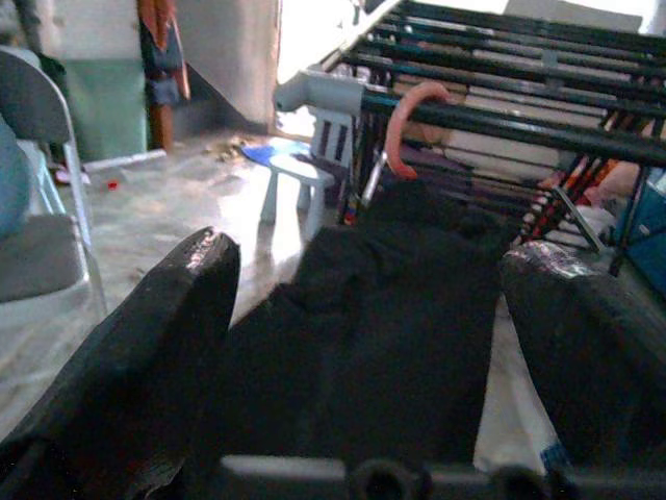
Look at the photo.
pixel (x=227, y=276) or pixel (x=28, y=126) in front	pixel (x=227, y=276)
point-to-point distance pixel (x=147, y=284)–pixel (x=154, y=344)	14 mm
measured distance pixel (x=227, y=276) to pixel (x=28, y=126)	1012 mm
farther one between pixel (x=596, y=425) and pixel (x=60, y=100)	pixel (x=60, y=100)
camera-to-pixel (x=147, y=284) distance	72 mm
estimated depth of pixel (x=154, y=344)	61 mm
